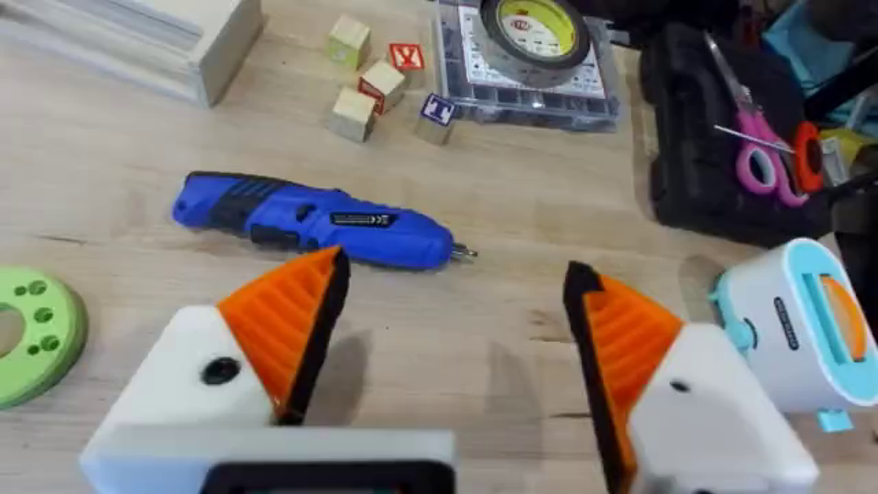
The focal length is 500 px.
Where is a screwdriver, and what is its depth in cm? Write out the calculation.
Location: (314, 221)
Edge pixels: (178, 196), (464, 246)
Size in the image = √((464 - 178)² + (246 - 196)²) = 290 px
Physical size ≈ 22.0 cm
Depth = focal length × physical size / size in the image = 500 × 22.0 / 290 = 37.9 cm
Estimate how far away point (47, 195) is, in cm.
36.0
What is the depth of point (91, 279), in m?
0.347
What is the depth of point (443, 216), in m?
0.440
